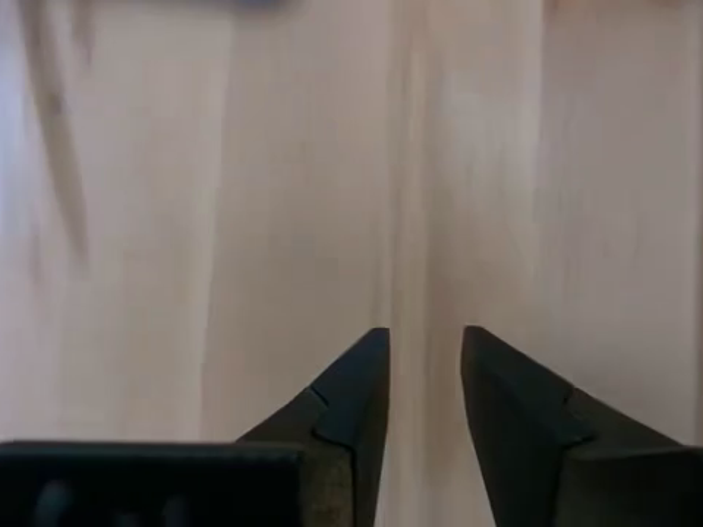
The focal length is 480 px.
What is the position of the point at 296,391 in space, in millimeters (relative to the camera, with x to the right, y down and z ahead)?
(-15, 35, 131)

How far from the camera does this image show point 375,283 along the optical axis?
0.424 feet

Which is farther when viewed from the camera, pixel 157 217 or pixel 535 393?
pixel 157 217

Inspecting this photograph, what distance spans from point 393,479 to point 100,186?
0.118 m

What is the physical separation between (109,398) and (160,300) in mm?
31

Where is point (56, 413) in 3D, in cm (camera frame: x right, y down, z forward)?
(-8.4, 4.3, 14.2)

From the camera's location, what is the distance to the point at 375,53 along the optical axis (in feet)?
0.440

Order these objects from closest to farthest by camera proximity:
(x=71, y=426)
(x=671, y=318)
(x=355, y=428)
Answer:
(x=355, y=428), (x=671, y=318), (x=71, y=426)

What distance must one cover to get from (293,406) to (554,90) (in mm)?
109

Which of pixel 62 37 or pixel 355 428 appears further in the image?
pixel 62 37

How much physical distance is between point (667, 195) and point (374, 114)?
81mm

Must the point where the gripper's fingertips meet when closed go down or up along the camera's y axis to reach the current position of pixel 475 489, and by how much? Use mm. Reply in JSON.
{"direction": "down", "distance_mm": 39}

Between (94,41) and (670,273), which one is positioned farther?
(94,41)

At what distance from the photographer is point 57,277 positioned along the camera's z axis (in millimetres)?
145

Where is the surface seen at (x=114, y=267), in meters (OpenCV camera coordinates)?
(-0.068, 0.001, 0.142)

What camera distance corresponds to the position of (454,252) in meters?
0.126

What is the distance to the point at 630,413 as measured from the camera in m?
0.116

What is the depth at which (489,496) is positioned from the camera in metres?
0.085

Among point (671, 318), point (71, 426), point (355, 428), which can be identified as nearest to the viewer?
point (355, 428)

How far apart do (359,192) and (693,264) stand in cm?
9.0

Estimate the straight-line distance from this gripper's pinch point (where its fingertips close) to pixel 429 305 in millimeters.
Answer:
20

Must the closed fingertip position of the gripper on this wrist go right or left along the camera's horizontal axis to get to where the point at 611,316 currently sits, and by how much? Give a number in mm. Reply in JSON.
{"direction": "right", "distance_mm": 49}

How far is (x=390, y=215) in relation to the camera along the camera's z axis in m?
0.130

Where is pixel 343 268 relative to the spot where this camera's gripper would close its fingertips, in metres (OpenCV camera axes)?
(-0.021, -0.019, 0.023)

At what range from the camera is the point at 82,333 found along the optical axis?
0.142m

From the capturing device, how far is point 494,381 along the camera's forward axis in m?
0.080

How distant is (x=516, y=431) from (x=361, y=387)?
25 millimetres
